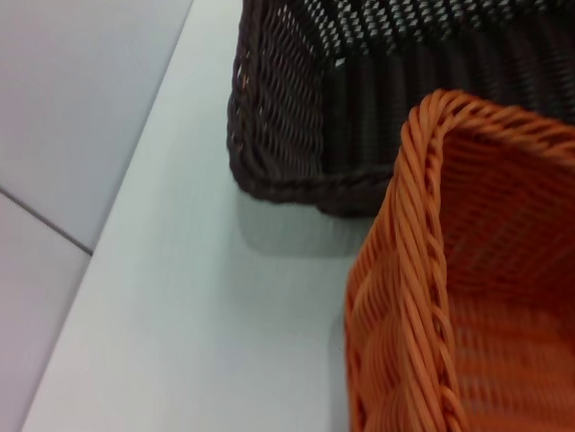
I want to know how far the orange basket located at [479, 299] is from the camera. I need it in cm.
Approximately 37.7 centimetres.

The surface at [226, 376] is less than 77 centimetres from camera, true?
Yes.

What's the range from the camera to the surface at [321, 11], in cm?
Approximately 51.6 centimetres.

I'm wondering how far the surface at [190, 349] is from the orange basket located at [479, 299]. I need it in cm.
Approximately 20.1 centimetres.

Measure how far the surface at [267, 381] and the surface at [363, 143] are from each other. I need it in cm.
Approximately 19.5 centimetres.

Say the depth of the surface at [267, 16]. I need it in cm.
Approximately 45.7 centimetres.

What's the distance to the surface at [363, 143] from the camera position, in cm?
Approximately 47.8 centimetres.

